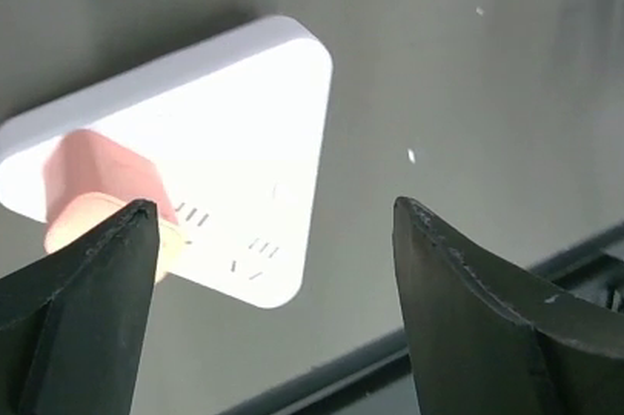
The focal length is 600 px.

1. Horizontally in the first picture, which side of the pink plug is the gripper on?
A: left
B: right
B
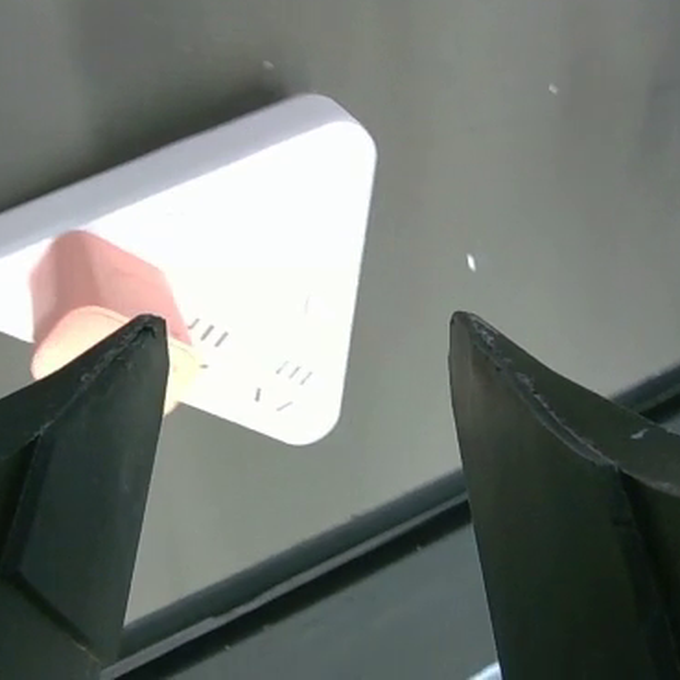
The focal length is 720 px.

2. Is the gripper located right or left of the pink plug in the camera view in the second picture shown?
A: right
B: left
A
